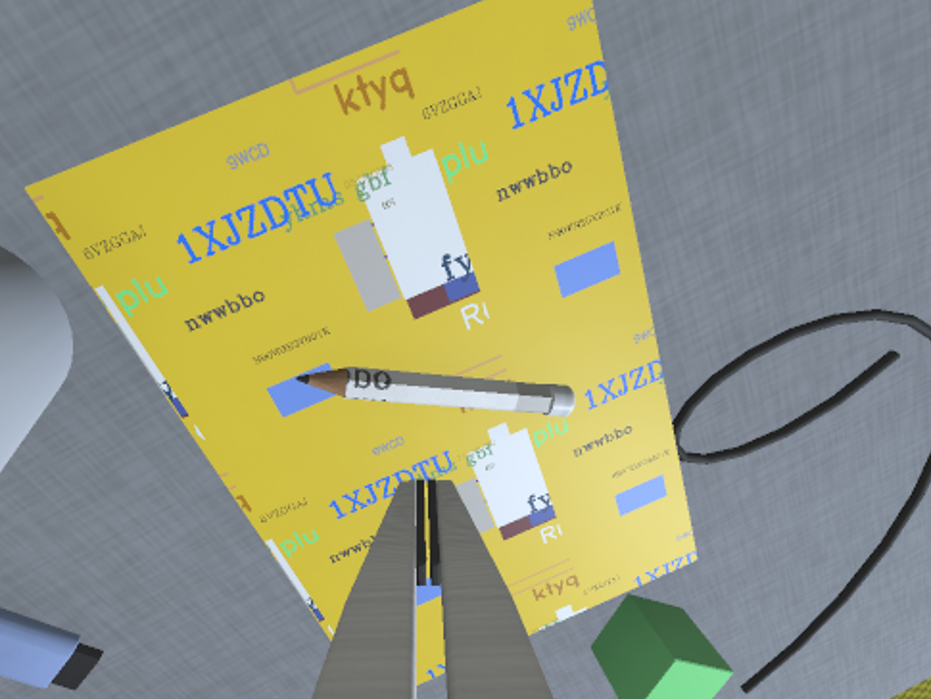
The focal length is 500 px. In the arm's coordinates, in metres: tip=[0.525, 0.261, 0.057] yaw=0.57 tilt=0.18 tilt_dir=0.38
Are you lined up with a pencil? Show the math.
Pencil: pixel (444, 390)
Going straight down, the gripper lands at: (399, 405)
Gap right in the picture ≈ 0.014 m
Gap up in the picture ≈ 0.009 m
Picture right, in the arm's axes = (cos(yaw), sin(yaw)) = (cos(0.57), sin(0.57)) = (0.842, 0.540)
Picture up, in the arm's axes = (-sin(yaw), cos(yaw)) = (-0.540, 0.842)
Move = gap right * picture right + gap up * picture up = 0.014 * (0.842, 0.540) + 0.009 * (-0.540, 0.842) = (0.007, 0.015) m
Target = tip + move = (0.525, 0.261) + (0.007, 0.015) = (0.532, 0.276) m
Distance to move = sqrt(0.007^2 + 0.015^2) = 0.017 m
Lined up (within 0.02 m)? 0.017 < 0.02, so yes
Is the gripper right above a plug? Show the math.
Plug: pixel (20, 648)
Going straight down, the gripper lands at: (399, 405)
Gap right in the picture ≈ -0.148 m
Gap up in the picture ≈ -0.092 m
Picture right, in the arm's axes = (cos(yaw), sin(yaw)) = (cos(0.57), sin(0.57)) = (0.842, 0.540)
Picture up, in the arm's axes = (-sin(yaw), cos(yaw)) = (-0.540, 0.842)
Move = gap right * picture right + gap up * picture up = -0.148 * (0.842, 0.540) + (-0.092) * (-0.540, 0.842) = (-0.075, -0.157) m
Target = tip + move = (0.525, 0.261) + (-0.075, -0.157) = (0.450, 0.104) m
Distance to move = sqrt((-0.075)^2 + (-0.157)^2) = 0.174 m
Lined up (within 0.02 m)? 0.174 >= 0.02, so no
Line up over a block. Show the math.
Block: pixel (659, 661)
Going straight down, the gripper lands at: (399, 405)
Gap right in the picture ≈ 0.113 m
Gap up in the picture ≈ -0.137 m
Picture right, in the arm's axes = (cos(yaw), sin(yaw)) = (cos(0.57), sin(0.57)) = (0.842, 0.540)
Picture up, in the arm's axes = (-sin(yaw), cos(yaw)) = (-0.540, 0.842)
Move = gap right * picture right + gap up * picture up = 0.113 * (0.842, 0.540) + (-0.137) * (-0.540, 0.842) = (0.169, -0.054) m
Target = tip + move = (0.525, 0.261) + (0.169, -0.054) = (0.694, 0.207) m
Distance to move = sqrt(0.169^2 + (-0.054)^2) = 0.177 m
Lined up to begin with (within 0.02 m)? 0.177 >= 0.02, so no
